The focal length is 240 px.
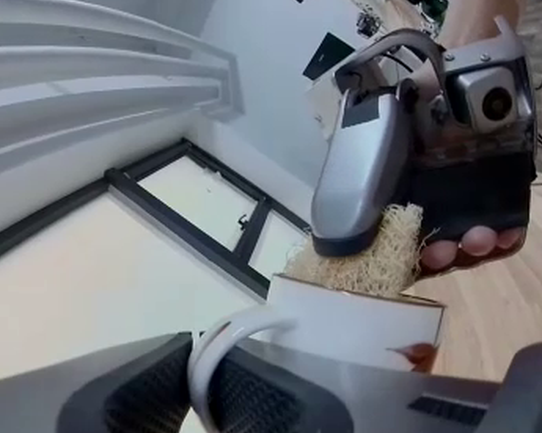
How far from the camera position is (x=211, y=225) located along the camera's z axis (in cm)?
140.5

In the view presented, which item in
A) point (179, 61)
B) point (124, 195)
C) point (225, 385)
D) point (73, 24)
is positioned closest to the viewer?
point (225, 385)

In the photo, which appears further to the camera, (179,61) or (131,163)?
(179,61)

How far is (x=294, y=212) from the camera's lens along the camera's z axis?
1891 millimetres

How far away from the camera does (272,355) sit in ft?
0.28

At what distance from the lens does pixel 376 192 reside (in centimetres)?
9.2

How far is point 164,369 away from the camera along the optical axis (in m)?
0.07

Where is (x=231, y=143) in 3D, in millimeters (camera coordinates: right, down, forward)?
(-280, -559, 1767)

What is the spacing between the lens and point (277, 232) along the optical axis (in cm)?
173.5

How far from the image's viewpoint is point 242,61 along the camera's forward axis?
2.28m

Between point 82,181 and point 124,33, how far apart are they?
787 mm

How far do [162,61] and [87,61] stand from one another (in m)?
0.63

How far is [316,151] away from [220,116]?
1034 millimetres

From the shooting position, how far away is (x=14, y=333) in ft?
1.42

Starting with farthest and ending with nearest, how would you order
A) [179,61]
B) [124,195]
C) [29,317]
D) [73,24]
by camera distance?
[179,61]
[124,195]
[73,24]
[29,317]

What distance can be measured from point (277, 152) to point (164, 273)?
1.79 metres

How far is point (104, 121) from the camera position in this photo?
3.117 ft

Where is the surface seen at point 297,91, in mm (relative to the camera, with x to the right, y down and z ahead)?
(315, -1240, 2317)

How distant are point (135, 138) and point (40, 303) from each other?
0.99m

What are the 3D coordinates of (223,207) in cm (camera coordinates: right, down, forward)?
(-31.4, -5.9, 159.9)

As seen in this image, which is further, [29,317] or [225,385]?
[29,317]

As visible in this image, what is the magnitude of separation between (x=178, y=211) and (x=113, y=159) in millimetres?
476

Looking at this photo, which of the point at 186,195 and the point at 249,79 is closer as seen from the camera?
the point at 186,195
